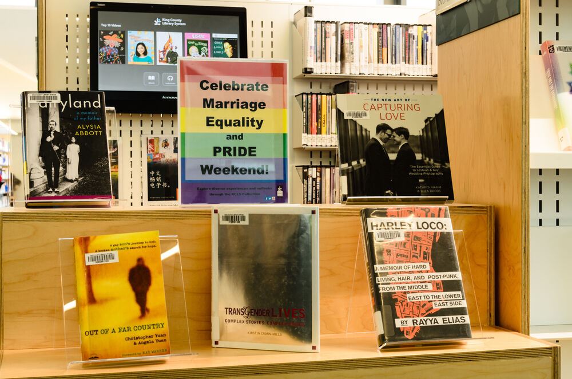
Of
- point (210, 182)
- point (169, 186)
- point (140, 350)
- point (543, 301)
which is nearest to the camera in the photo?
point (140, 350)

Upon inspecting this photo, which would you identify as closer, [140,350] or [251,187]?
[140,350]

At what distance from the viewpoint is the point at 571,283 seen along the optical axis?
1.59m

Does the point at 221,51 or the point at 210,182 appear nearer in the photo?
the point at 210,182

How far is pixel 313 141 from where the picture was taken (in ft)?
12.4

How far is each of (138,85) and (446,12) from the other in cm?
253

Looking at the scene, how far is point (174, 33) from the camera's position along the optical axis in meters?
3.71

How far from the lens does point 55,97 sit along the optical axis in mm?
1239

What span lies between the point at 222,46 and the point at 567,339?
294cm

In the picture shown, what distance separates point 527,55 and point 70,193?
1135mm

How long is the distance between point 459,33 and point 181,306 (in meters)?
1.10

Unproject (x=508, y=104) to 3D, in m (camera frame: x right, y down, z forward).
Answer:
(0.56, -0.22, 1.34)

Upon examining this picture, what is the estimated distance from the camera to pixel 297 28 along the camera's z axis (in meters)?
3.85

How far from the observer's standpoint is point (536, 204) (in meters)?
1.68

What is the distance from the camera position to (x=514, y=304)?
1.29 meters

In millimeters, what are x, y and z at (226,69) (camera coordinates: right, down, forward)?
(-145, -293, 1294)

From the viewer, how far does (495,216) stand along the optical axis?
1.38 meters

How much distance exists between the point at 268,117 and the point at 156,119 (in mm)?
2615

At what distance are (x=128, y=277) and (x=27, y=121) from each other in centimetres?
46

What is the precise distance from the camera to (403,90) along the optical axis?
4.10 m

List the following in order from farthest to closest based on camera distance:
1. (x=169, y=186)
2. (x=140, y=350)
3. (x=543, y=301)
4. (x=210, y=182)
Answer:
(x=169, y=186)
(x=543, y=301)
(x=210, y=182)
(x=140, y=350)

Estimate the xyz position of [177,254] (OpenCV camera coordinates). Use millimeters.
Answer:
(-244, 146, 1190)

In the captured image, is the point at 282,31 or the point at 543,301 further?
the point at 282,31
